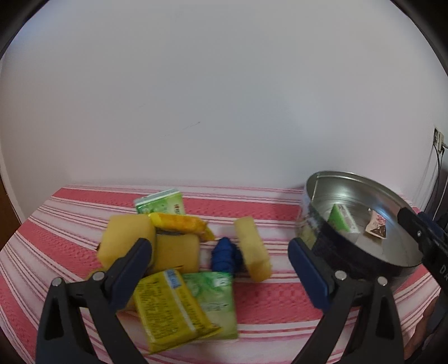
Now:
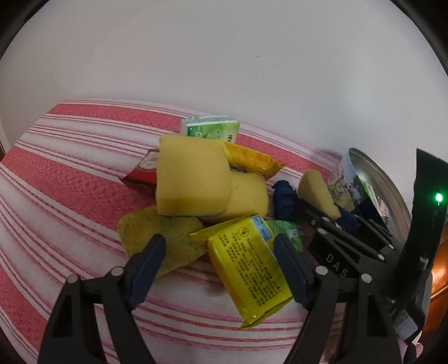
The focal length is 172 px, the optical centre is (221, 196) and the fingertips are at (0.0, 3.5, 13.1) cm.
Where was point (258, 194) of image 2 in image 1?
[187, 251]
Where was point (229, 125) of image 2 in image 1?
[171, 197]
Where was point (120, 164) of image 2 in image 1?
[100, 239]
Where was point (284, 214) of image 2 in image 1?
[220, 266]
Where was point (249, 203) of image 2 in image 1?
[177, 259]
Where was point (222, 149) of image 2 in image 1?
[152, 220]
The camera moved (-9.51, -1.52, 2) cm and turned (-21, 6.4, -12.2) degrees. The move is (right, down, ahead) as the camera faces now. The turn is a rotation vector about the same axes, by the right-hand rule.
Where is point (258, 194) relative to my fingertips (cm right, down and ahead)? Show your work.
In image 1: (187, 251)
Lens distortion: small
Without the rotation = (187, 251) rotated by (21, -6.4, 12.2) degrees = (164, 177)
Parallax in x = 164 - 258 = -94 px
Pixels from centre = 164 - 221 = -57 px
Depth = (focal length × move right - pixels from centre × move ahead) / parallax = (172 × (-9.51) - (-57) × 2) / (-94) = (-1635.72 - (-114)) / (-94) = -1521.72 / (-94) = 16.2 cm
Right of the camera = (x - centre x) × depth / focal length = (258 - 221) × 16.2 / 172 = 3.5 cm
Down from the camera = (y - centre y) × depth / focal length = (194 - 196) × 16.2 / 172 = -0.2 cm
Offset = (right, down, depth) - fingertips = (3.5, -0.2, 16.2) - (0.0, 3.5, 13.1) = (3.5, -3.7, 3.1) cm
Would the fingertips close on that exact spot? no
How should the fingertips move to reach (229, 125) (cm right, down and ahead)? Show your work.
In image 1: (171, 197)
Lens distortion: small
Without the rotation = (171, 197) rotated by (21, -6.4, 12.2) degrees = (152, 115)
Parallax in x = 152 - 229 = -77 px
Pixels from centre = 152 - 221 = -69 px
Depth = (focal length × move right - pixels from centre × move ahead) / parallax = (172 × (-9.51) - (-69) × 2) / (-77) = (-1635.72 - (-138)) / (-77) = -1497.72 / (-77) = 19.5 cm
Right of the camera ≈ 1.0 cm
Down from the camera ≈ -8.5 cm
Offset = (right, down, depth) - fingertips = (1.0, -8.5, 19.5) - (0.0, 3.5, 13.1) = (1.0, -12.0, 6.4) cm
Would the fingertips close on that exact spot? no
